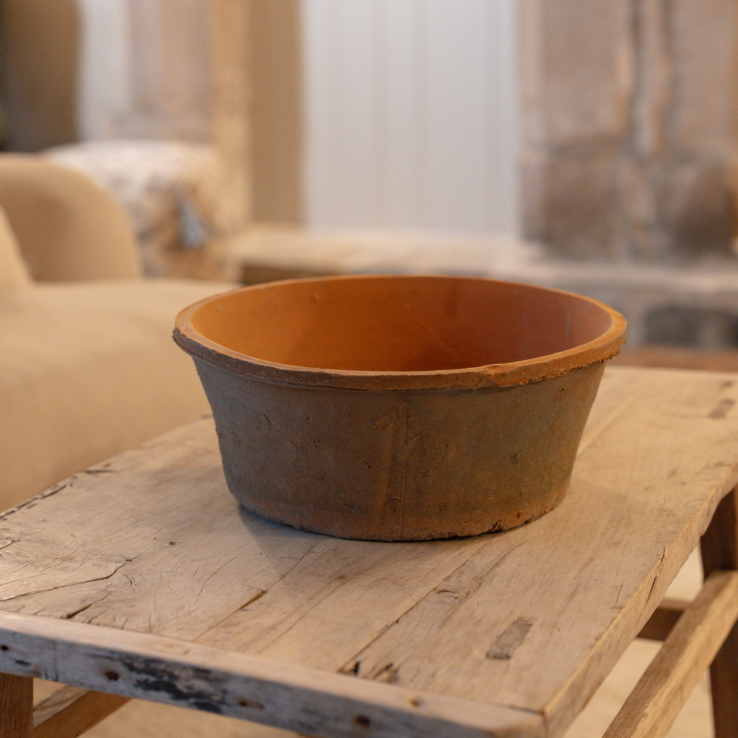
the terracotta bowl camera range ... 37.8 inches
